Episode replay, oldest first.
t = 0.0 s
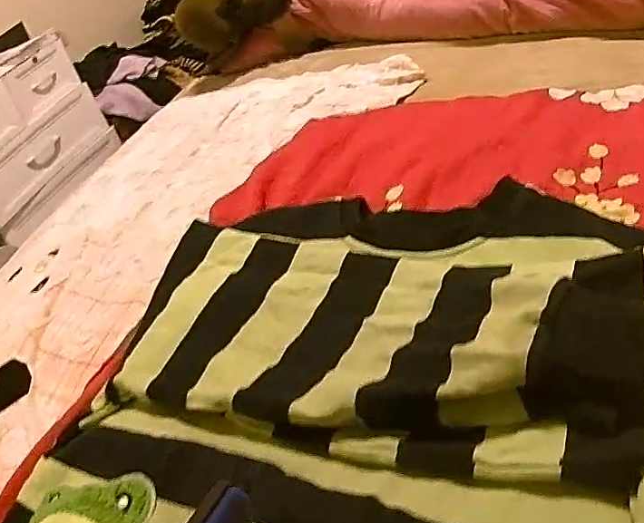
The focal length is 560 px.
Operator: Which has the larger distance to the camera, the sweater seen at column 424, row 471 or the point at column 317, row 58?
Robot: point at column 317, row 58
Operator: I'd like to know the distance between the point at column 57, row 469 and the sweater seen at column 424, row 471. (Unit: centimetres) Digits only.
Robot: 27.7
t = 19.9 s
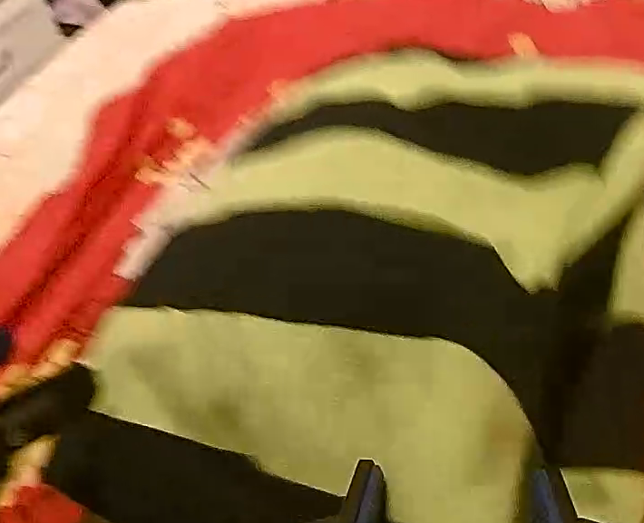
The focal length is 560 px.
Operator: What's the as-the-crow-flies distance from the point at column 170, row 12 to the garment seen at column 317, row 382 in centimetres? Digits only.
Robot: 81.6
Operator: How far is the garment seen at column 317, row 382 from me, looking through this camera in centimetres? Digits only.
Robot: 14.3
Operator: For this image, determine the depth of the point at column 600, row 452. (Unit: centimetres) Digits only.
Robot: 12.6
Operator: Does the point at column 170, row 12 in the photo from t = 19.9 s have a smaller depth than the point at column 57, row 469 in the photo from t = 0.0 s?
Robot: No.
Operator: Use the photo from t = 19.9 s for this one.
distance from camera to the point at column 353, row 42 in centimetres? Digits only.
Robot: 41.7
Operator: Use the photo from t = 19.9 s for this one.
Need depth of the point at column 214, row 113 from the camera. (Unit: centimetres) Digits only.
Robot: 42.2
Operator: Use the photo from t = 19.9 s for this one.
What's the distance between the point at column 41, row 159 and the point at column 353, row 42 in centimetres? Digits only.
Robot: 35.2
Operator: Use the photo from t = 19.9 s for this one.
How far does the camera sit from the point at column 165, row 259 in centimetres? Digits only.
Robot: 20.4
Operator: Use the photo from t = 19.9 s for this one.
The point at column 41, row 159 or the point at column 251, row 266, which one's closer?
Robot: point at column 251, row 266
